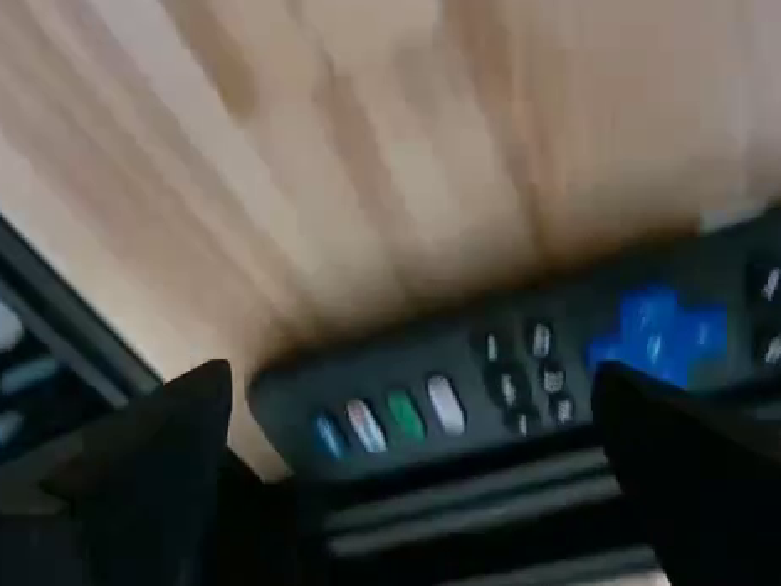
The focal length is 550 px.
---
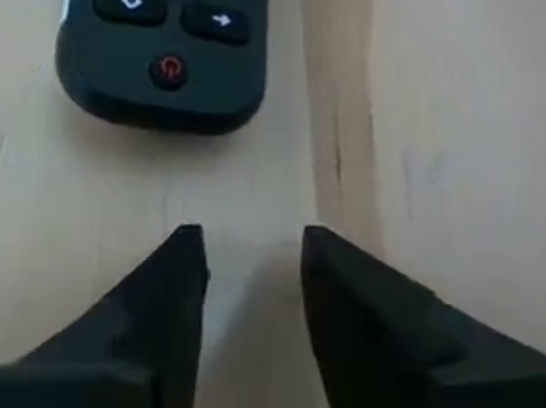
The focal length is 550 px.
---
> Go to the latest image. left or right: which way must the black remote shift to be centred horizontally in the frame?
right
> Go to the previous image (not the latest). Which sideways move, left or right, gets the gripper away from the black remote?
left
